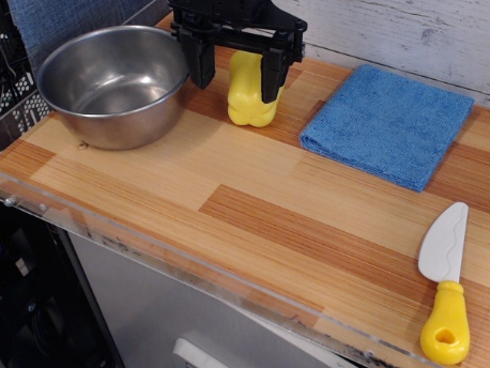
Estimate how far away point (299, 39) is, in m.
0.458
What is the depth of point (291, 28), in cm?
44.9
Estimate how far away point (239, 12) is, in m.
0.446
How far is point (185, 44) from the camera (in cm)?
47.5
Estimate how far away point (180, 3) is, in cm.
46.5
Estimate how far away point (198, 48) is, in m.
0.476
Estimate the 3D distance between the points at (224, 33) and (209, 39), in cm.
1.3
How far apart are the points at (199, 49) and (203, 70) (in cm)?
2.2
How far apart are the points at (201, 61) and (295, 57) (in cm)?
7.4
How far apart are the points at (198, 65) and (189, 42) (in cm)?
2.0
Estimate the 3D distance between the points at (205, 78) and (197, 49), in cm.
3.5
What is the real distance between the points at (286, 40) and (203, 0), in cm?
6.8
